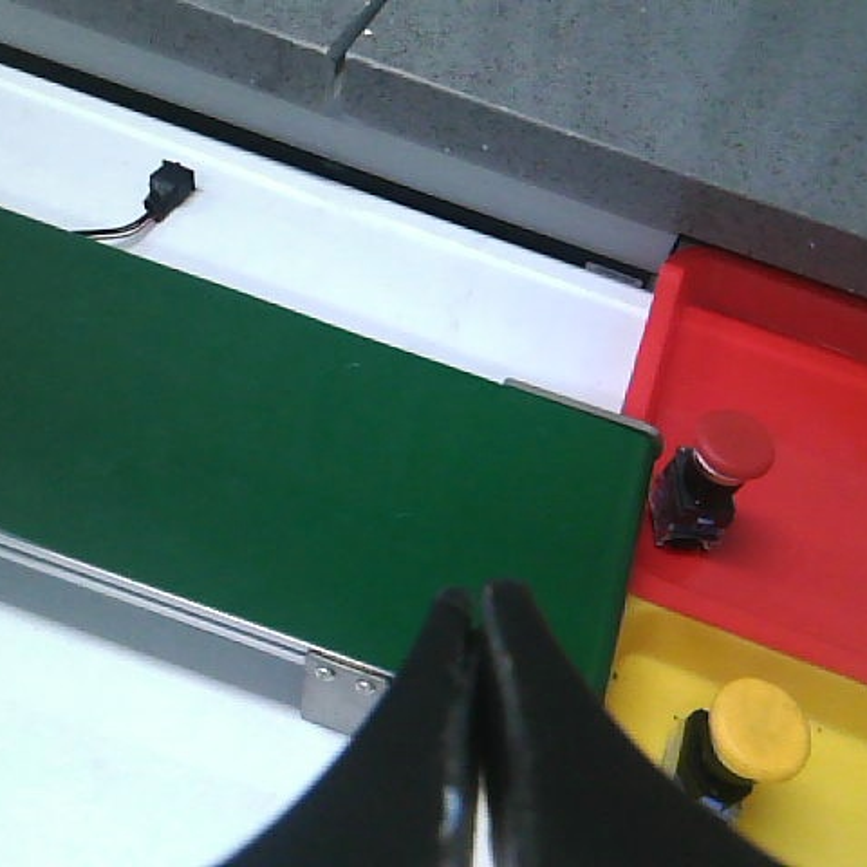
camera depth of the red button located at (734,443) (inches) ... 16.0
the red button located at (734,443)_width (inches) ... 1.4
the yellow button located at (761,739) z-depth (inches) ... 12.9
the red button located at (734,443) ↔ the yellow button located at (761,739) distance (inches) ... 5.2
